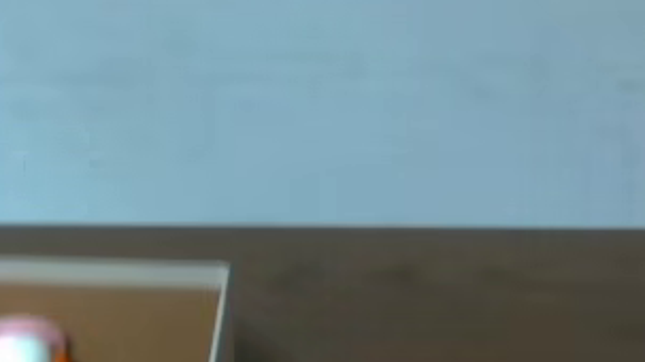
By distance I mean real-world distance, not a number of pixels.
Report the point-to-point distance between the spot at 433,346 and the spot at 558,316.
10.2 centimeters

How far is the spot at 433,346 from me, looking through this camera?
48.3 centimeters

The spot at 535,179 is less than 46 centimeters from camera, true?
no

At what distance from the camera does the spot at 243,13 appear?
53.1 centimeters

How far are the spot at 535,179 and the spot at 462,128 from each other?
8.0 centimeters

Camera distance of the spot at 558,316?
52.0 centimeters

how far away is the spot at 448,348 from the camera in this shot
48.1 centimeters

Is the spot at 305,92 more distant from the camera than 28 centimeters?
yes

